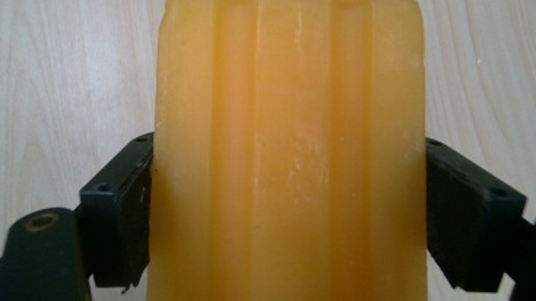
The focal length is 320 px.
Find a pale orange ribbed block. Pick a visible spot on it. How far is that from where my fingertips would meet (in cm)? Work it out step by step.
Where the fingertips would meet: pixel (275, 144), depth ≈ 11.2 cm
Pale orange ribbed block: pixel (288, 212), depth ≈ 7.2 cm
Ahead = object depth - fingertip depth = 7.2 - 11.2 = -4.0 cm
Right of the fingertips ≈ 0.0 cm
Down from the fingertips ≈ 1.3 cm
Distance = √(ahead² + right² + down²) = √((-4.0)² + 0.0² + 1.3²) = 4.2 cm
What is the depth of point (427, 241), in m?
0.079
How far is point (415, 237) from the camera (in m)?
0.076
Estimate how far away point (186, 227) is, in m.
0.074
